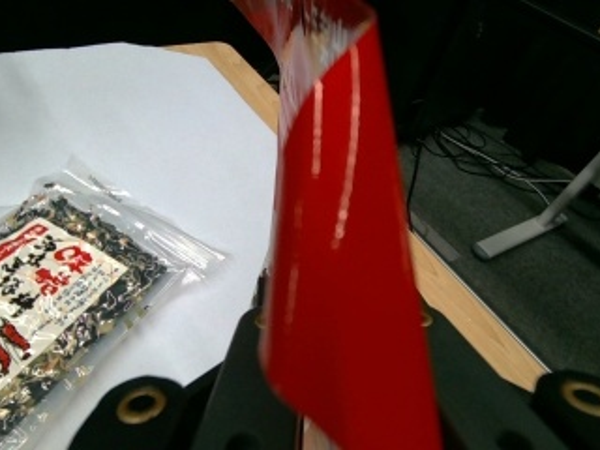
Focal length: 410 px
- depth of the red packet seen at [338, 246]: 2.3 inches
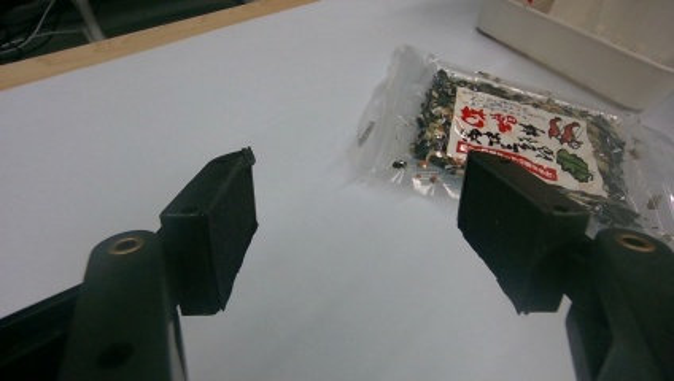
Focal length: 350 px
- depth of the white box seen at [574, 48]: 14.0 inches
